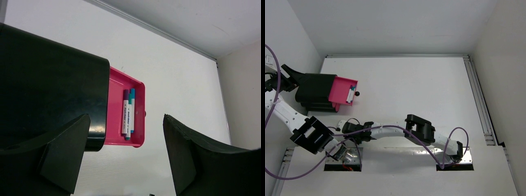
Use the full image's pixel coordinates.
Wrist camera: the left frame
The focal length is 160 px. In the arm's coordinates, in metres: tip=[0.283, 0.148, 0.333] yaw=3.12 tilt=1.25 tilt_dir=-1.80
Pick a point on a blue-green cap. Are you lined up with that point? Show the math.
Blue-green cap: at (130, 97)
Where the gripper would land, going straight down: (60, 139)
Offset right in the picture ≈ 0.145 m
Offset up in the picture ≈ 0.109 m
Picture right, in the arm's axes = (cos(yaw), sin(yaw)) = (cos(3.12), sin(3.12)) = (-1.000, 0.022)
Picture up, in the arm's axes = (-sin(yaw), cos(yaw)) = (-0.022, -1.000)
Move = offset right × picture right + offset up × picture up = 0.145 × (-1.000, 0.022) + 0.109 × (-0.022, -1.000) = (-0.147, -0.106) m
Target = tip + move = (0.283, 0.148) + (-0.147, -0.106) = (0.136, 0.042) m
Length of the move = √((-0.147)² + (-0.106)²) = 0.181 m
Lined up (within 0.02 m)? 0.181 ≥ 0.02, so no
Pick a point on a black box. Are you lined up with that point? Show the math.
Black box: at (49, 81)
Where the gripper would land, going straight down: (60, 139)
Offset right in the picture ≈ -0.058 m
Offset up in the picture ≈ 0.078 m
Picture right, in the arm's axes = (cos(yaw), sin(yaw)) = (cos(3.12), sin(3.12)) = (-1.000, 0.022)
Picture up, in the arm's axes = (-sin(yaw), cos(yaw)) = (-0.022, -1.000)
Move = offset right × picture right + offset up × picture up = -0.058 × (-1.000, 0.022) + 0.078 × (-0.022, -1.000) = (0.056, -0.079) m
Target = tip + move = (0.283, 0.148) + (0.056, -0.079) = (0.339, 0.069) m
Length of the move = √(0.056² + (-0.079)²) = 0.097 m
Lined up (within 0.02 m)? 0.097 ≥ 0.02, so no
